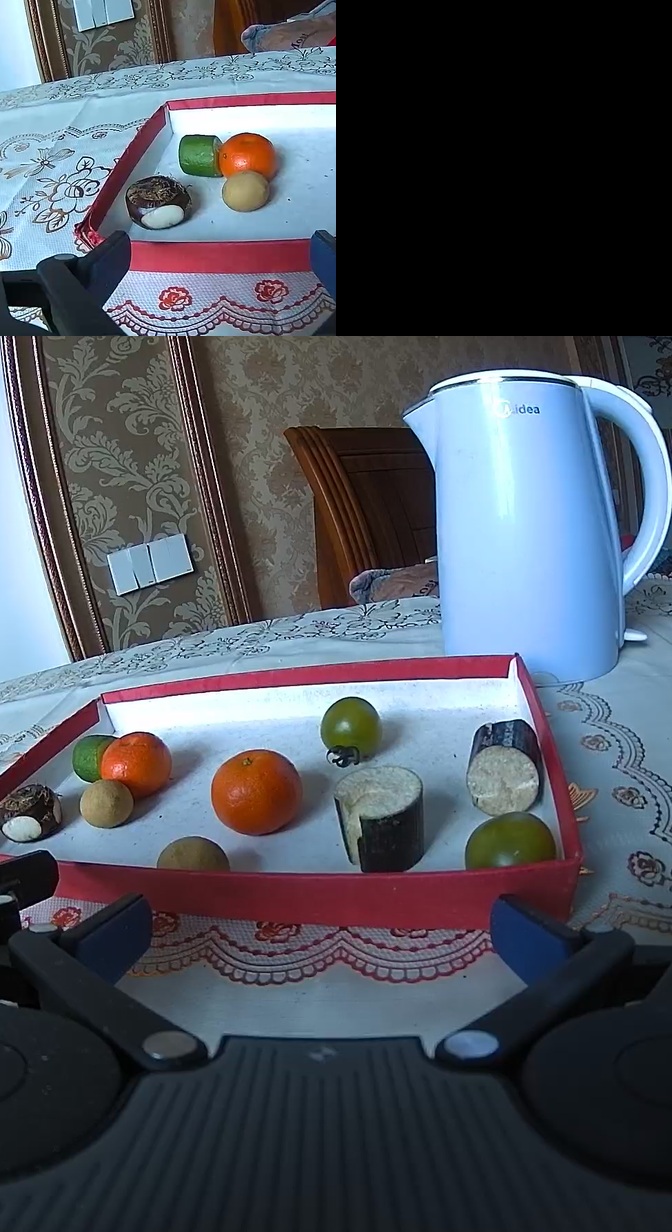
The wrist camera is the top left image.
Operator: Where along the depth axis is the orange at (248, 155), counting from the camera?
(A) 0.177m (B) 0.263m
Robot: (B) 0.263m
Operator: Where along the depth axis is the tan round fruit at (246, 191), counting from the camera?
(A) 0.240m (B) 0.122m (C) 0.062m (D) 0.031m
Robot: (A) 0.240m
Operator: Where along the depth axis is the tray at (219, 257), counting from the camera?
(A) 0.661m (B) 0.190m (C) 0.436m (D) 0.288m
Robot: (B) 0.190m
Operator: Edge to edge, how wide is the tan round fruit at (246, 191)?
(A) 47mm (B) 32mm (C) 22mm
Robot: (B) 32mm
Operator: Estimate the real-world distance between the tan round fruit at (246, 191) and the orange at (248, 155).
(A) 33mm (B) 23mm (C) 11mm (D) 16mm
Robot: (A) 33mm
